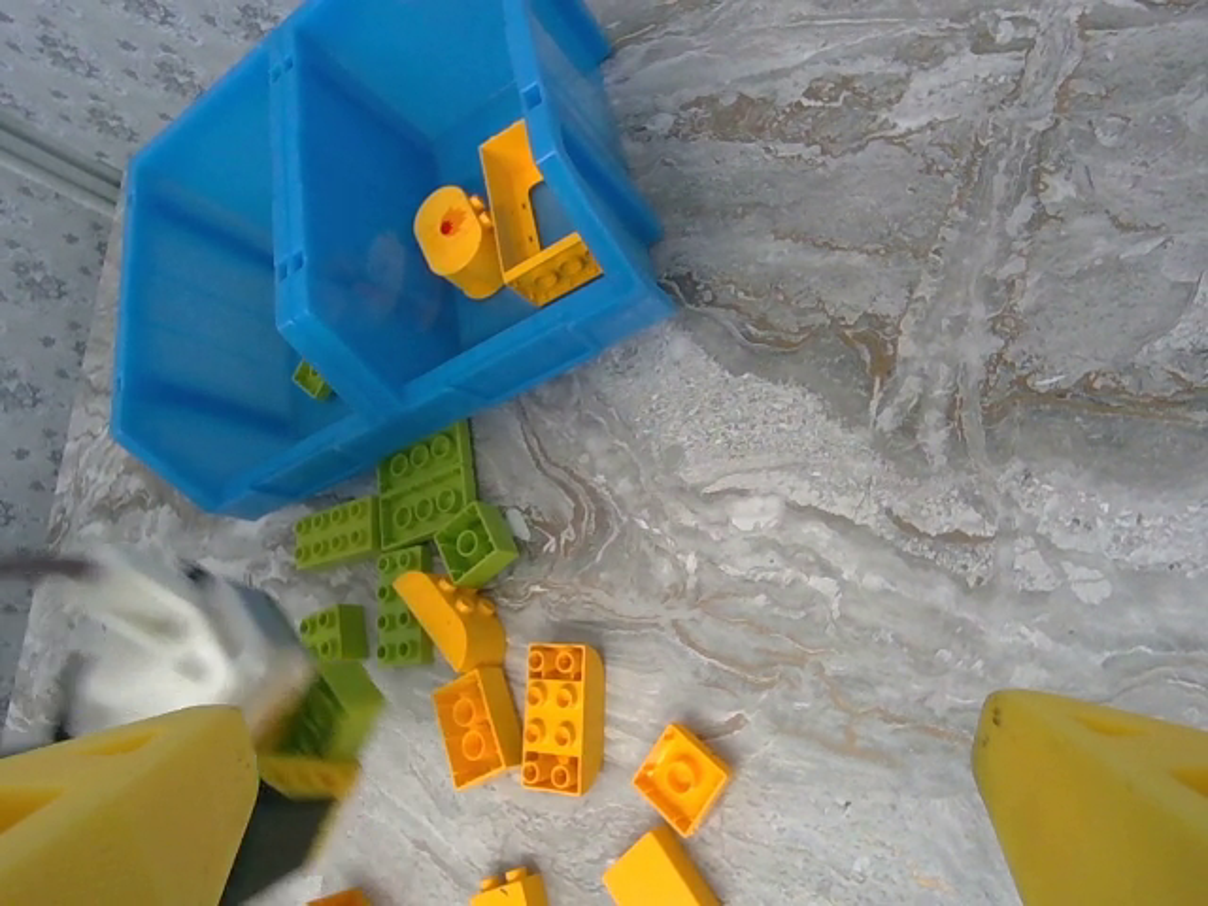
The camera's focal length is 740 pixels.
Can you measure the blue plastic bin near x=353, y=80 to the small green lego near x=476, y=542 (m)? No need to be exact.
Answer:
Just about 0.29 m.
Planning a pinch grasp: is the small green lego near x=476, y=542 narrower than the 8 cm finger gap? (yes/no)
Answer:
yes
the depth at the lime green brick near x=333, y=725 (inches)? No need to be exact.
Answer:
12 in, roughly.
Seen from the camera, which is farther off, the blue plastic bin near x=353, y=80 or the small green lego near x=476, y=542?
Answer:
The blue plastic bin.
